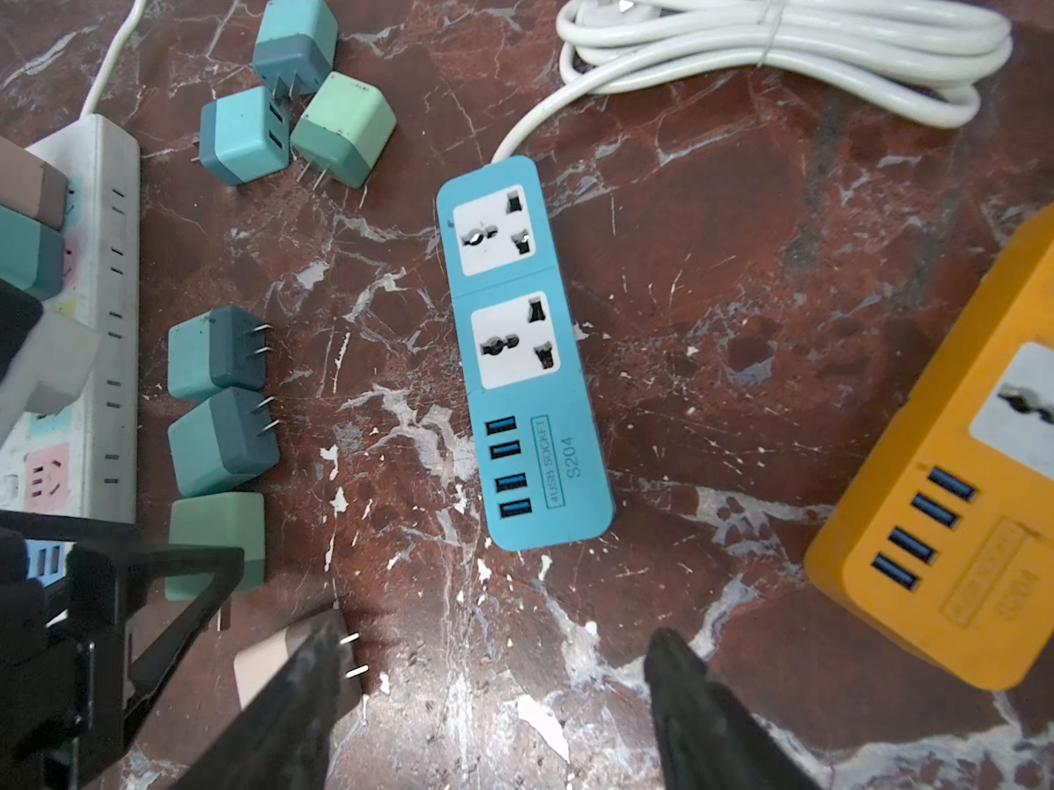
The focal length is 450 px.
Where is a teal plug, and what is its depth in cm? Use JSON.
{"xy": [224, 447], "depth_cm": 22.9}
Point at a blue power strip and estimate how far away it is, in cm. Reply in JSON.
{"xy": [546, 492], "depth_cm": 17.7}
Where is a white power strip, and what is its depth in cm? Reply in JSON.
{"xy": [63, 469], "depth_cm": 25.4}
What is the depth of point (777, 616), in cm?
17.5
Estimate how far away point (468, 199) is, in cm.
21.1
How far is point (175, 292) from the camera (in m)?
0.298
